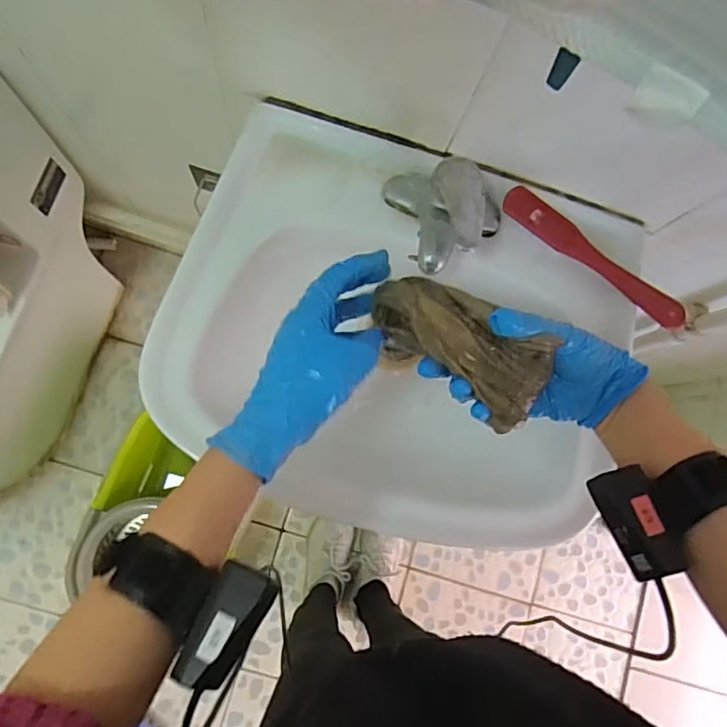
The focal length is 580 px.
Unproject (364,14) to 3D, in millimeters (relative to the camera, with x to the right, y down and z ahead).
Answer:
(1, -322, 534)

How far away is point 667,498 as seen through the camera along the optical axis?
0.366 meters

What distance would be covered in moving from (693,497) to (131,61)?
941 millimetres

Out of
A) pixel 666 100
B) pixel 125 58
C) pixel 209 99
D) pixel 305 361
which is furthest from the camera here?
pixel 209 99

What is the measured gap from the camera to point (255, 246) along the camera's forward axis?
59.6cm

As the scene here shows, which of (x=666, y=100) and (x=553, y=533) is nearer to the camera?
(x=666, y=100)

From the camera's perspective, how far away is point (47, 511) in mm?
1221

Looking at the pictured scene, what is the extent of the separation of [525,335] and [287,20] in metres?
0.390

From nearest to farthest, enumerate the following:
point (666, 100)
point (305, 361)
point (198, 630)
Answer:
1. point (666, 100)
2. point (198, 630)
3. point (305, 361)

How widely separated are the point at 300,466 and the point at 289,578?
0.753 meters

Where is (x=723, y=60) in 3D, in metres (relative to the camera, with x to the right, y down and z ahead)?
(0.158, -0.133, 0.254)

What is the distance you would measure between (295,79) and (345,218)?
145 millimetres

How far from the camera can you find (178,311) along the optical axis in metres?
0.574

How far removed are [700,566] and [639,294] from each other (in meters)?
0.316

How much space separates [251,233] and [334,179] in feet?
0.344

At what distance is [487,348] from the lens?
0.394 meters

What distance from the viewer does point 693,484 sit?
0.362 meters

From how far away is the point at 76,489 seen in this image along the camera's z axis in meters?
1.245

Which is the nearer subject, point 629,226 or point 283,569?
point 629,226

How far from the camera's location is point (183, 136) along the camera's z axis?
0.991 meters

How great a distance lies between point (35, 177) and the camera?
84.9 cm

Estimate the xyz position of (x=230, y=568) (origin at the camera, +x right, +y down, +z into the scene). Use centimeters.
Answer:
(-7.7, 11.9, 33.6)

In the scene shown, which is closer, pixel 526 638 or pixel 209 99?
pixel 209 99
